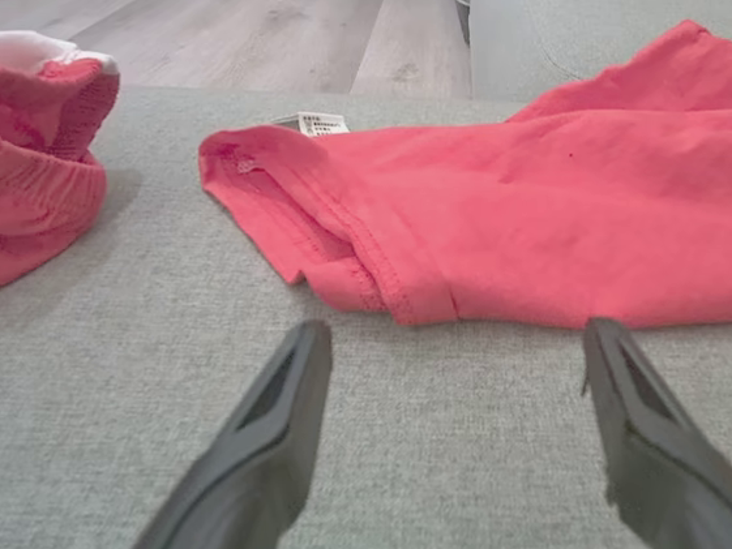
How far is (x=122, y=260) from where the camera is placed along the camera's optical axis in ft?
0.760

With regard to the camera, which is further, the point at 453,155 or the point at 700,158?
the point at 453,155

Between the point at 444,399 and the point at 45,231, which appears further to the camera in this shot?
the point at 45,231

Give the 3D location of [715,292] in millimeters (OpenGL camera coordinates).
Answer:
(109, -6, -186)

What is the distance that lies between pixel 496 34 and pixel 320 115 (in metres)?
0.628

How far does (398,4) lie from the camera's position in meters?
2.043

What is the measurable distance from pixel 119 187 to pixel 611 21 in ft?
1.753

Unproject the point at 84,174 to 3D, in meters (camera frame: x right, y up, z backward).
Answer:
(-0.093, 0.033, -0.228)

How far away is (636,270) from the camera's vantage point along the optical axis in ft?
0.639

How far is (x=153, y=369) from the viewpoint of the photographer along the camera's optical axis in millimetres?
188

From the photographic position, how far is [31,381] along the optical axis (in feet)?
0.615

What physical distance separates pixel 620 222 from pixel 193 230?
0.505 ft

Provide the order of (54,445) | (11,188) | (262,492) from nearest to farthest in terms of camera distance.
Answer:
(262,492) < (54,445) < (11,188)

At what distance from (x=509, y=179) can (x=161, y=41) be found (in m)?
1.622

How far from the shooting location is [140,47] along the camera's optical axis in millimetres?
1633

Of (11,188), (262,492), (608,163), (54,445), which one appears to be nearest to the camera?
(262,492)

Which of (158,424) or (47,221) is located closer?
(158,424)

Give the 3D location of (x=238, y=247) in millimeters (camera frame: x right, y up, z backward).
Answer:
(-44, 9, -234)

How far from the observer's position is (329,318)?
20.1 cm

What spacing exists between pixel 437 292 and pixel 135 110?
0.230m

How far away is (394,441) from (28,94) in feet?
0.551

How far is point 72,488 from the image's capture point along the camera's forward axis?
0.160 meters

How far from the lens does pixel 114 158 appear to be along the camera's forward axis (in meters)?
0.299
